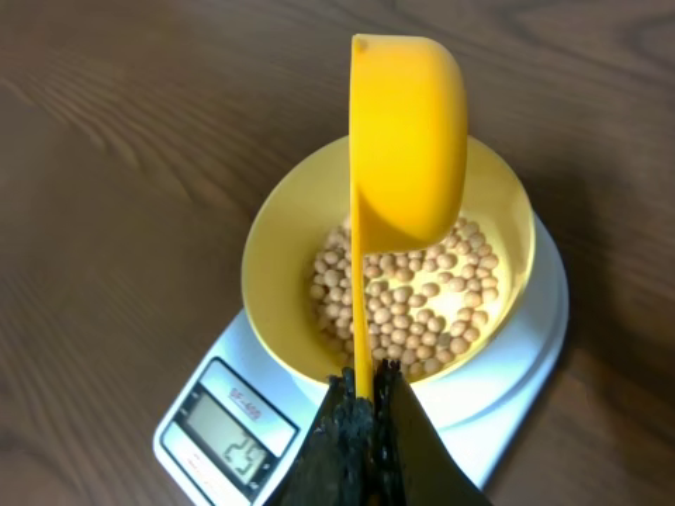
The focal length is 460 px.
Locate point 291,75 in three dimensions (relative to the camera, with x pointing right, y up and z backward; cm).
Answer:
(-3.8, 15.0, -38.6)

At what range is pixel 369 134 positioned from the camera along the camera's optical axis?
114 mm

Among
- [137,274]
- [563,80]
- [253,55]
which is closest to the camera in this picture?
[563,80]

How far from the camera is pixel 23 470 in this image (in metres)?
0.290

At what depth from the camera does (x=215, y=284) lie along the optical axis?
0.308 metres

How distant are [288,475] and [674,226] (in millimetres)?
244

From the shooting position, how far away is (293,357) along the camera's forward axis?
0.181 meters

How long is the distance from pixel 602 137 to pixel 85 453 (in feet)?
1.192

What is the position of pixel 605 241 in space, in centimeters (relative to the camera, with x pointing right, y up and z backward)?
(14.1, 0.6, -23.4)

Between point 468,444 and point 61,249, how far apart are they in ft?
1.139

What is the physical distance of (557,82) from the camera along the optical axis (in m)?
0.291

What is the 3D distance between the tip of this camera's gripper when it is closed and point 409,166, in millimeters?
61

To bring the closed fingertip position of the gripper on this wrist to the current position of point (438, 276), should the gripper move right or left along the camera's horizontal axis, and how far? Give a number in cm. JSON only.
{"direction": "right", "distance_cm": 4.2}

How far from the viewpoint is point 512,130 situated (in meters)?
0.286

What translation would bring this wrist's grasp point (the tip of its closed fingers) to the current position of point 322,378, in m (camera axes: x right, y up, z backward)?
(-0.009, -0.012, -0.074)

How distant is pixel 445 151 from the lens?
0.116 meters

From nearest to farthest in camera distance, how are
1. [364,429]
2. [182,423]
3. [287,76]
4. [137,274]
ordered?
[364,429] → [182,423] → [137,274] → [287,76]

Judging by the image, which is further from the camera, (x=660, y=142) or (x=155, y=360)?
(x=155, y=360)

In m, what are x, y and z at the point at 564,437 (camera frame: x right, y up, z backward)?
(0.102, -0.083, -0.199)

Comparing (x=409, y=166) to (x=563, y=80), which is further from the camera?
(x=563, y=80)

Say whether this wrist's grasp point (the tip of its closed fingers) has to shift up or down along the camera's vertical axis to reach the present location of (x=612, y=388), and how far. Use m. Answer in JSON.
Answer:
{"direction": "down", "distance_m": 0.027}

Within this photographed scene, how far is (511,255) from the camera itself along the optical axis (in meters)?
0.187

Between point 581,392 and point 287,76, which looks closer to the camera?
point 581,392

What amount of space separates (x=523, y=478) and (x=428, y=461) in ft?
0.552

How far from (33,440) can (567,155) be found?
37.7 centimetres

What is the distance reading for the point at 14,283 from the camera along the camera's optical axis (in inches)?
14.84

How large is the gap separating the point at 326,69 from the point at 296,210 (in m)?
0.201
